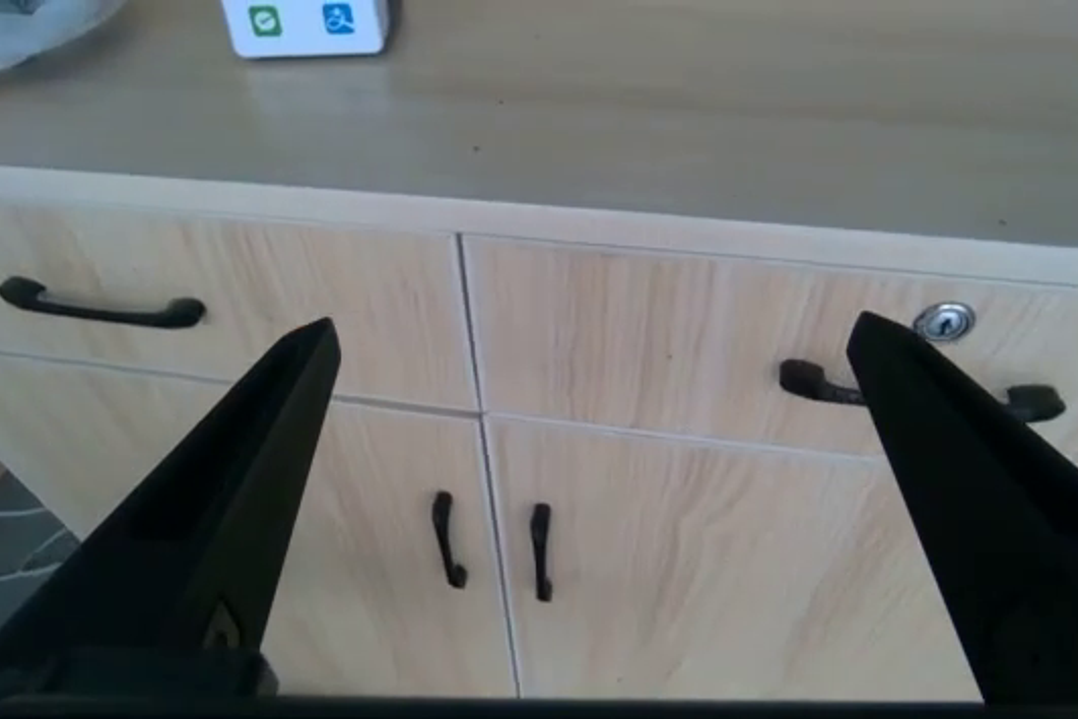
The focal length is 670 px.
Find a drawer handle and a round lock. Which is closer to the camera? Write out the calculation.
Drawer handle: pixel (21, 293), depth ~ 36.9 cm
Round lock: pixel (947, 321), depth ~ 29.5 cm
Comparison: 29.5 < 36.9
Closer to the camera: round lock
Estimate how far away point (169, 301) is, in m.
0.365
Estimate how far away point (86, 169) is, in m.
0.321
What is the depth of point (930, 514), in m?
0.098
